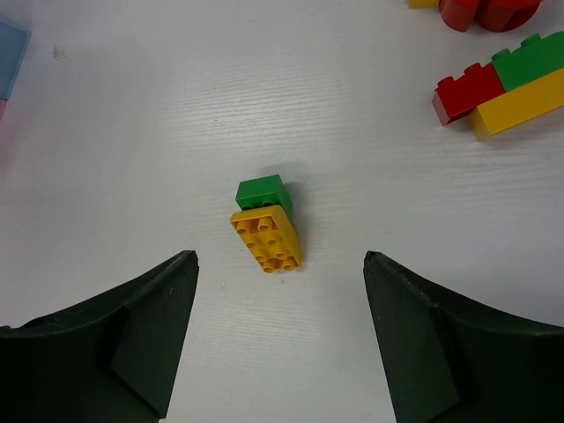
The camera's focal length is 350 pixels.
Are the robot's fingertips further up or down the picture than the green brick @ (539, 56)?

down

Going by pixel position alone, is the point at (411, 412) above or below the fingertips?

below

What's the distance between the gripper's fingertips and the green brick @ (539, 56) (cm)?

18.0 centimeters

